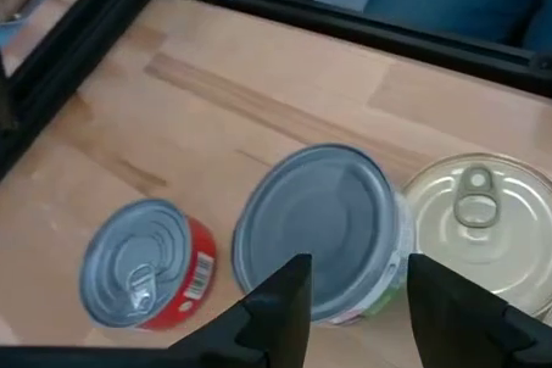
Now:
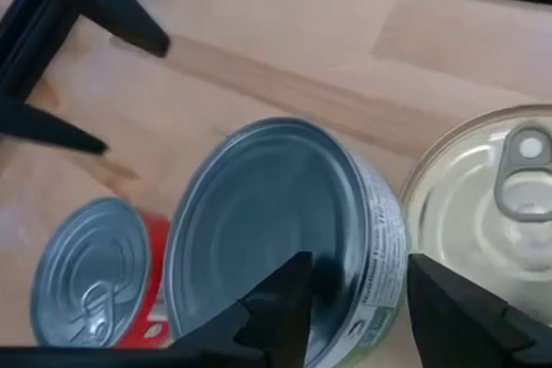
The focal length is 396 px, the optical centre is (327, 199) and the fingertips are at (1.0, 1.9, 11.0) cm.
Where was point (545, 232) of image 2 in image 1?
[483, 234]
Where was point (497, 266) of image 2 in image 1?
[453, 254]
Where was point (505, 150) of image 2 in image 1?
[461, 181]
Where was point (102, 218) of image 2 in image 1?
[148, 215]
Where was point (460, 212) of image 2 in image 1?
[431, 219]
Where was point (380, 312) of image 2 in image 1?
[387, 291]
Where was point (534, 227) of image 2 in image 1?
[477, 231]
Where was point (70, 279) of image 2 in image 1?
[115, 262]
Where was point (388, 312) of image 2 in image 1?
[391, 292]
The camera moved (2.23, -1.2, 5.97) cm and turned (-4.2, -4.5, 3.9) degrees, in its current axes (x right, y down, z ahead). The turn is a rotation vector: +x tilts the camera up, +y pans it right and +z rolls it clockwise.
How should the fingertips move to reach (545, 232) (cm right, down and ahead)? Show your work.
Match in image 1: (483, 234)
Lens distortion: small
Without the rotation = (483, 234) rotated by (4.2, 4.5, -3.9) degrees = (521, 194)
Shift in y = 194 − 232 = -38 px
Pixels from centre = 194 − 199 = -5 px
Depth = (focal length × move down − pixels from centre × move ahead) / shift = (396 × (-1.2) − (-5) × 5.97) / (-38) = (-475.2 − (-29.85)) / (-38) = -445.35 / (-38) = 11.7 cm
Right of the camera = (x − centre x) × depth / focal length = (545 − 327) × 11.7 / 396 = 6.4 cm
Down from the camera = (y − centre y) × depth / focal length = (232 − 199) × 11.7 / 396 = 1.0 cm
Offset = (right, down, depth) − fingertips = (6.4, 1.0, 11.7) − (1.0, 1.9, 11.0) = (5.4, -0.9, 0.7) cm
Between the fingers? no
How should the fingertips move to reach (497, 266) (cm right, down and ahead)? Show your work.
Match in image 1: (453, 254)
Lens distortion: small
Without the rotation = (453, 254) rotated by (4.2, 4.5, -3.9) degrees = (490, 216)
Shift in y = 216 − 266 = -50 px
Pixels from centre = 216 − 199 = 17 px
Depth = (focal length × move down − pixels from centre × move ahead) / shift = (396 × (-1.2) − 17 × 5.97) / (-50) = (-475.2 − 101.49) / (-50) = -576.69 / (-50) = 11.5 cm
Right of the camera = (x − centre x) × depth / focal length = (497 − 327) × 11.5 / 396 = 4.9 cm
Down from the camera = (y − centre y) × depth / focal length = (266 − 199) × 11.5 / 396 = 1.9 cm
Offset = (right, down, depth) − fingertips = (4.9, 1.9, 11.5) − (1.0, 1.9, 11.0) = (3.9, 0.0, 0.5) cm
Between the fingers? maybe
